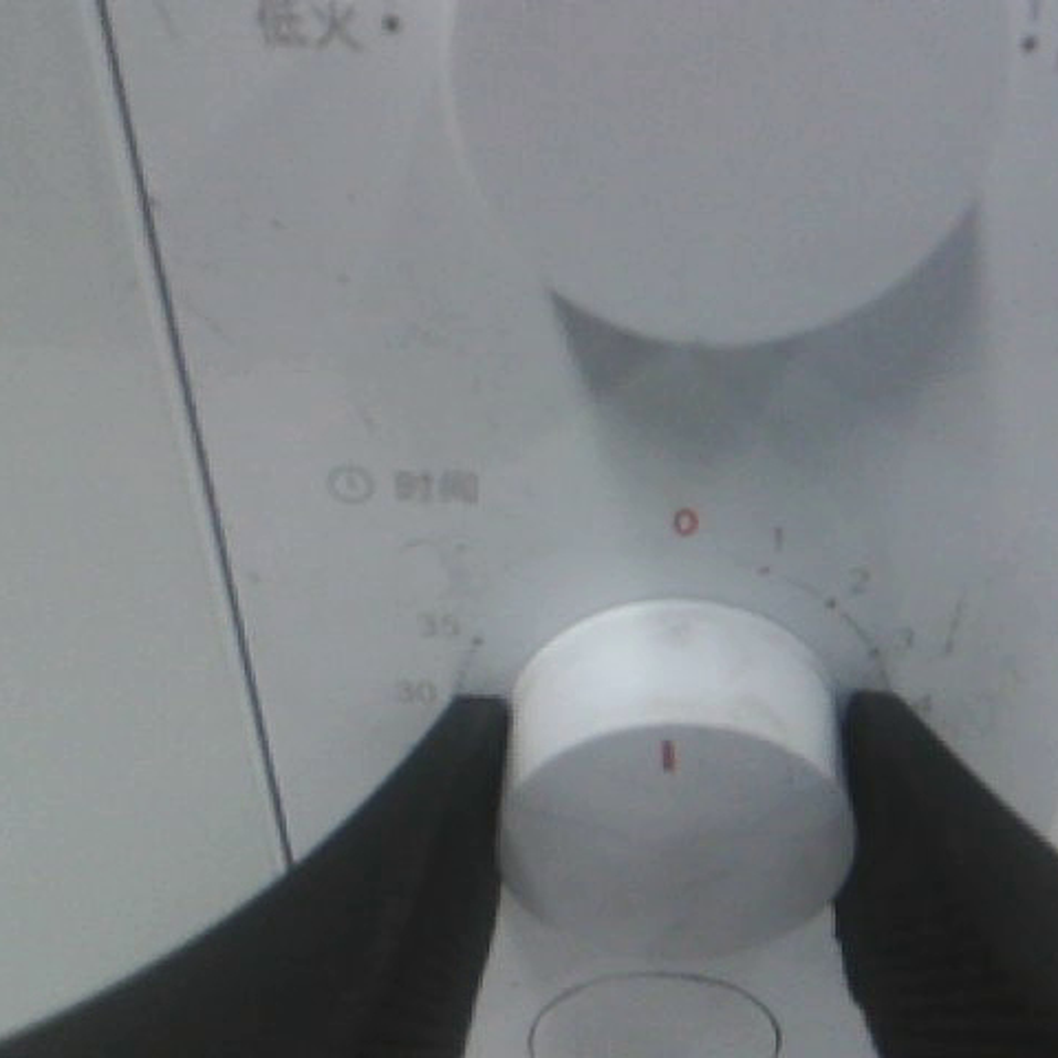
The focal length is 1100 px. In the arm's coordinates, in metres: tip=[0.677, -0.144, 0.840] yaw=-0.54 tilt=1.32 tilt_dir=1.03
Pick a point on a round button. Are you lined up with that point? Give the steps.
Round button: pixel (653, 1026)
Spot straight below the gripper: (664, 771)
Gap right in the image ≈ 0.000 m
Gap up in the image ≈ 0.002 m
Image right, in the arm's axes = (cos(yaw), sin(yaw)) = (cos(-0.54), sin(-0.54)) = (0.858, -0.514)
Image up, in the arm's axes = (-sin(yaw), cos(yaw)) = (0.514, 0.858)
Move = gap right × image right + gap up × image up = 0.000 × (0.858, -0.514) + 0.002 × (0.514, 0.858) = (0.001, 0.002) m
Goal = tip + move = (0.677, -0.144) + (0.001, 0.002) = (0.678, -0.142) m
Distance to move = √(0.001² + 0.002²) = 0.002 m
Lined up (within 0.02 m)? 0.002 < 0.02, so yes
